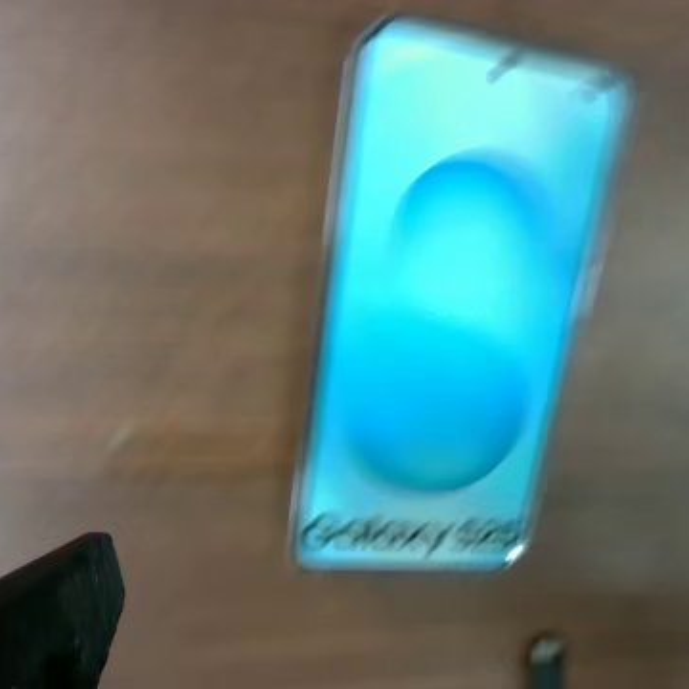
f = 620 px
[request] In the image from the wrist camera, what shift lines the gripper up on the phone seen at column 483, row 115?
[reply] right 15mm and up 56mm
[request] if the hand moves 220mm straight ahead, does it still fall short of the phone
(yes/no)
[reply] no
